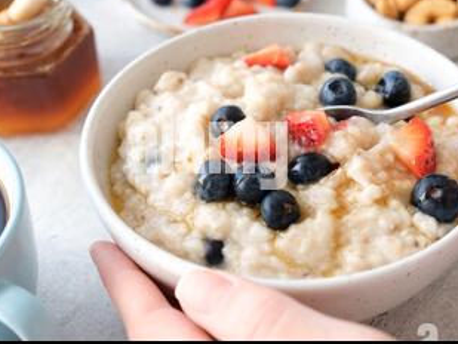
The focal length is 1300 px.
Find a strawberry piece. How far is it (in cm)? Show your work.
Pixel: (415, 147)
Edge pixels: (406, 123), (424, 175)
Size in pixels = sqrt((424 - 406)**2 + (175 - 123)**2) = 55 px
Physical size ~ 2.1 cm
Depth = focal length * physical size / size in pixels = 1300 * 2.1 / 55 = 49.6 cm
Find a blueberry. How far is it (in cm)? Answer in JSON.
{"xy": [437, 197], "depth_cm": 47.9}
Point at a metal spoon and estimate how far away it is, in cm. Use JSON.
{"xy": [427, 100], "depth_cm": 51.8}
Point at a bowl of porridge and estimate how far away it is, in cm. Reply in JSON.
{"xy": [291, 160], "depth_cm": 50.0}
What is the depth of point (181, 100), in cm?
53.7
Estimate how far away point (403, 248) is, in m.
0.474
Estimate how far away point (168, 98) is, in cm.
53.7
